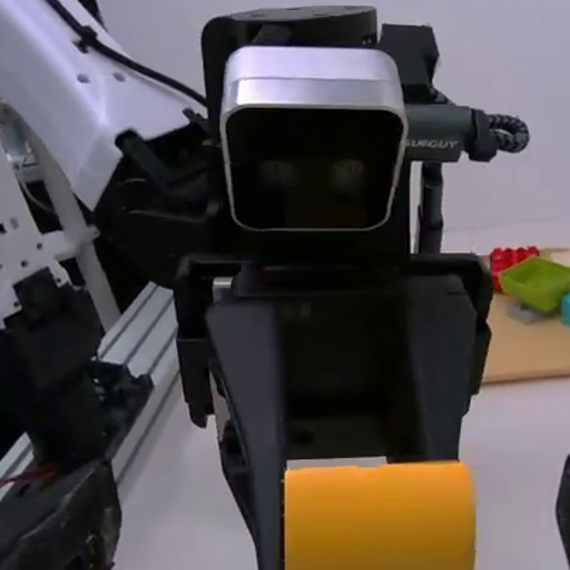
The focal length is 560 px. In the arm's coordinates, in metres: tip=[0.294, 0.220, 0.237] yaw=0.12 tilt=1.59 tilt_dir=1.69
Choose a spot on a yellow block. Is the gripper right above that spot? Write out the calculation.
Yellow block: pixel (373, 533)
Going straight down, the gripper lands at: (340, 488)
Offset right in the image ~ 0.005 m
Offset up in the image ~ -0.009 m
Image right, in the arm's axes = (cos(yaw), sin(yaw)) = (cos(0.12), sin(0.12)) = (0.993, 0.120)
Image up, in the arm's axes = (-sin(yaw), cos(yaw)) = (-0.120, 0.993)
Move = offset right * image right + offset up * image up = 0.005 * (0.993, 0.120) + (-0.009) * (-0.120, 0.993) = (0.006, -0.008) m
New position = tip + move = (0.294, 0.220) + (0.006, -0.008) = (0.300, 0.212) m
Distance to move = sqrt(0.006**2 + (-0.008)**2) = 0.010 m
Lined up (within 0.02 m)? 0.010 < 0.02, so yes
